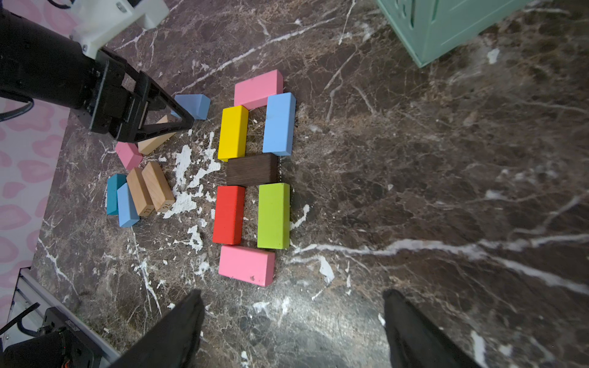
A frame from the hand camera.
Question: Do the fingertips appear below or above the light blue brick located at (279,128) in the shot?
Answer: below

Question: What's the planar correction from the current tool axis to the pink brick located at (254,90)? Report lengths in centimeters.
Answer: 4.6 cm to the left, then 7.3 cm up

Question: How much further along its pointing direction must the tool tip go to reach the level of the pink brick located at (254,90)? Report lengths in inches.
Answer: 7.8 in

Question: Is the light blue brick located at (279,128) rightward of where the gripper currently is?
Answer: no

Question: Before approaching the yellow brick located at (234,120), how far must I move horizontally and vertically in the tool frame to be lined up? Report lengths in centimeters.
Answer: 7.2 cm to the left, then 4.1 cm up

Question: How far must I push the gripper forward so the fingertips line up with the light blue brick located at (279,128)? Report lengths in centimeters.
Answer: 15.7 cm

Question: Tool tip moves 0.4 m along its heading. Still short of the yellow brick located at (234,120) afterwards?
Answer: no

